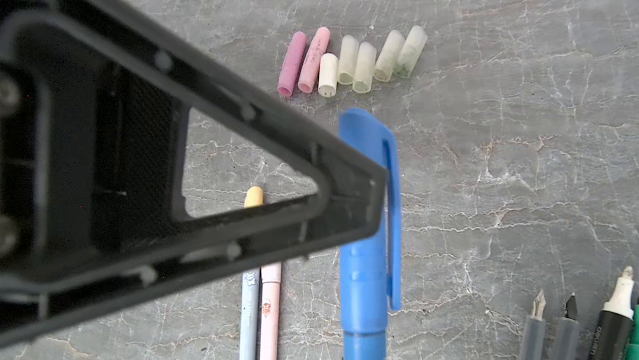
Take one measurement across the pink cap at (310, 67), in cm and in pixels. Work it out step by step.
Real size ≈ 6.2 cm
Edge pixels: (303, 92), (324, 27)
Apparent size = √((324 - 303)² + (92 - 27)²) = 68 px
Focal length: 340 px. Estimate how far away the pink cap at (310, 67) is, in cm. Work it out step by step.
Depth = focal length · real size / apparent size = 340 · 6.2 / 68 = 31.0 cm
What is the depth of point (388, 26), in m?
0.297
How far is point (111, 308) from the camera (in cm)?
6.7
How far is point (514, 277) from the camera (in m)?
0.207
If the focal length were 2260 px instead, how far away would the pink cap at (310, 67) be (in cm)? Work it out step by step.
Depth = focal length · real size / apparent size = 2260 · 6.2 / 68 = 206.1 cm
